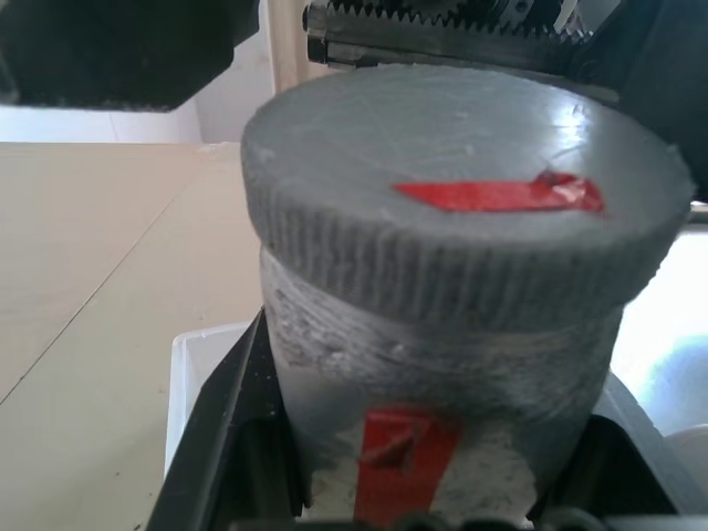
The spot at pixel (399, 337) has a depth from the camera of 5.8 centimetres.
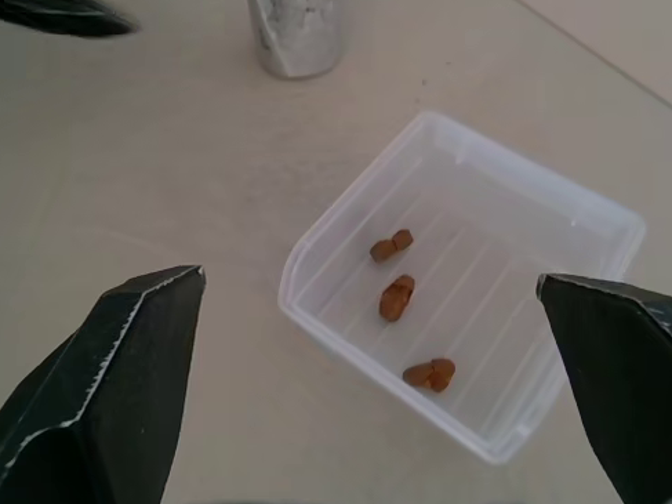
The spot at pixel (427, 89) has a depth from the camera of 33.1 centimetres.
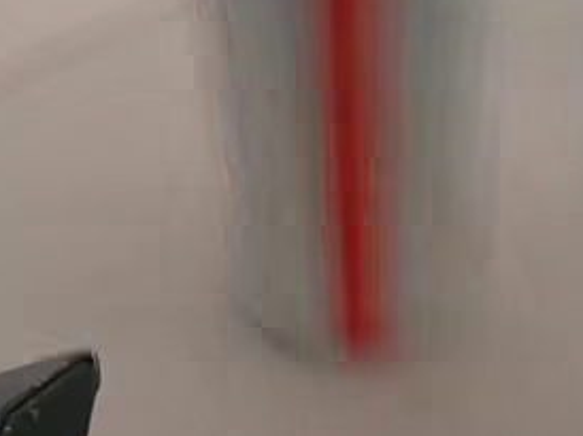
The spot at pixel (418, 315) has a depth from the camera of 18.5 centimetres.
